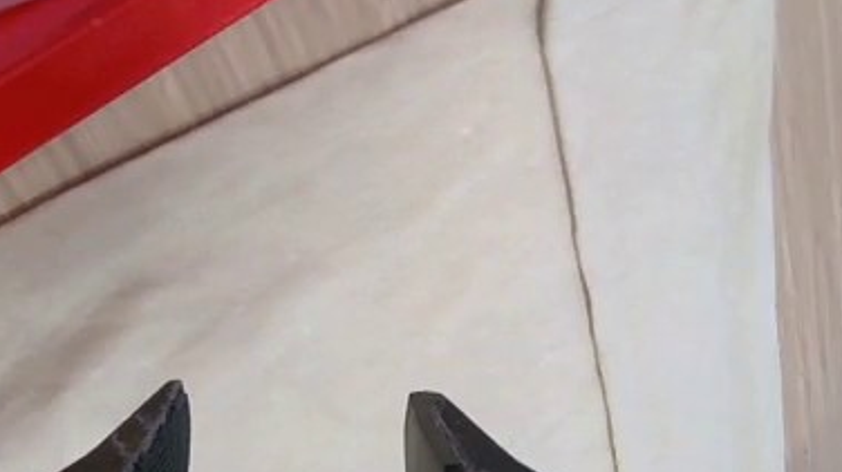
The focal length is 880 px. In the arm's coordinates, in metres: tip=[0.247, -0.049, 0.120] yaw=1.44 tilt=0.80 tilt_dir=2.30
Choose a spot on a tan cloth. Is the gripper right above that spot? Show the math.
Tan cloth: pixel (352, 247)
Spot straight below the gripper: (84, 279)
Offset right in the picture ~ 0.087 m
Offset up in the picture ~ -0.002 m
Picture right, in the arm's axes = (cos(yaw), sin(yaw)) = (cos(1.44), sin(1.44)) = (0.130, 0.991)
Picture up, in the arm's axes = (-sin(yaw), cos(yaw)) = (-0.991, 0.130)
Move = offset right * picture right + offset up * picture up = 0.087 * (0.130, 0.991) + (-0.002) * (-0.991, 0.130) = (0.013, 0.086) m
New position = tip + move = (0.247, -0.049) + (0.013, 0.086) = (0.260, 0.037) m
Length of the move = sqrt(0.013**2 + 0.086**2) = 0.087 m
Lined up (within 0.02 m)? 0.087 >= 0.02, so no
